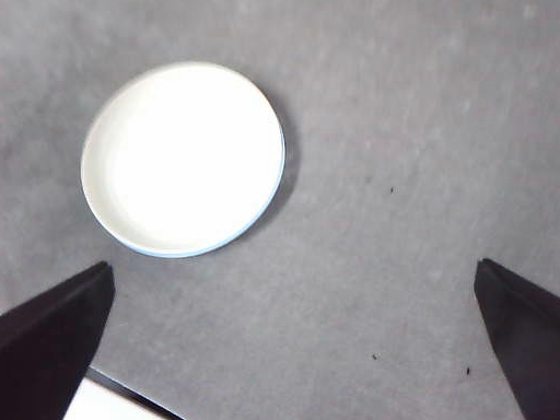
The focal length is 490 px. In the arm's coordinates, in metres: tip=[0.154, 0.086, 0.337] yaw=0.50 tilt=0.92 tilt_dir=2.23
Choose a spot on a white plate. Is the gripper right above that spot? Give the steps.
White plate: pixel (184, 153)
Spot straight below the gripper: (375, 395)
Error right in the image ≈ -0.176 m
Error up in the image ≈ 0.225 m
Image right, in the arm's axes = (cos(yaw), sin(yaw)) = (cos(0.50), sin(0.50)) = (0.878, 0.479)
Image up, in the arm's axes = (-sin(yaw), cos(yaw)) = (-0.479, 0.878)
Move = error right × image right + error up × image up = -0.176 × (0.878, 0.479) + 0.225 × (-0.479, 0.878) = (-0.262, 0.113) m
New position = tip + move = (0.154, 0.086) + (-0.262, 0.113) = (-0.108, 0.199) m
Length of the move = √((-0.262)² + 0.113²) = 0.285 m
Lined up (within 0.02 m)? 0.285 ≥ 0.02, so no
